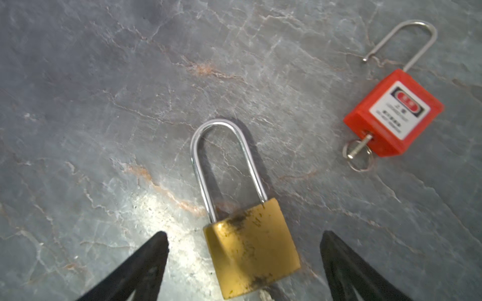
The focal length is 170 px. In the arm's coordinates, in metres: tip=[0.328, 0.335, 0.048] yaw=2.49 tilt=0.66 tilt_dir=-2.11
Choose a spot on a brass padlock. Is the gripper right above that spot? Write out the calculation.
Brass padlock: pixel (251, 247)
Where the gripper would land: (244, 229)
Gap right in the picture: about 0.005 m
Gap up in the picture: about -0.010 m
Picture right, in the arm's axes = (cos(yaw), sin(yaw)) = (cos(2.49), sin(2.49)) = (-0.795, 0.606)
Picture up, in the arm's axes = (-sin(yaw), cos(yaw)) = (-0.606, -0.795)
Move = gap right * picture right + gap up * picture up = 0.005 * (-0.795, 0.606) + (-0.010) * (-0.606, -0.795) = (0.002, 0.011) m
Goal = tip + move = (0.328, 0.335) + (0.002, 0.011) = (0.330, 0.346) m
Length of the move = sqrt(0.002^2 + 0.011^2) = 0.011 m
Lined up (within 0.02 m)? 0.011 < 0.02, so yes
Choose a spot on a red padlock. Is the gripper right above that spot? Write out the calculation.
Red padlock: pixel (395, 112)
Where the gripper would land: (244, 229)
Gap right in the picture: about 0.104 m
Gap up in the picture: about 0.073 m
Picture right, in the arm's axes = (cos(yaw), sin(yaw)) = (cos(2.49), sin(2.49)) = (-0.795, 0.606)
Picture up, in the arm's axes = (-sin(yaw), cos(yaw)) = (-0.606, -0.795)
Move = gap right * picture right + gap up * picture up = 0.104 * (-0.795, 0.606) + 0.073 * (-0.606, -0.795) = (-0.127, 0.005) m
Goal = tip + move = (0.328, 0.335) + (-0.127, 0.005) = (0.201, 0.340) m
Length of the move = sqrt((-0.127)^2 + 0.005^2) = 0.127 m
Lined up (within 0.02 m)? 0.127 >= 0.02, so no
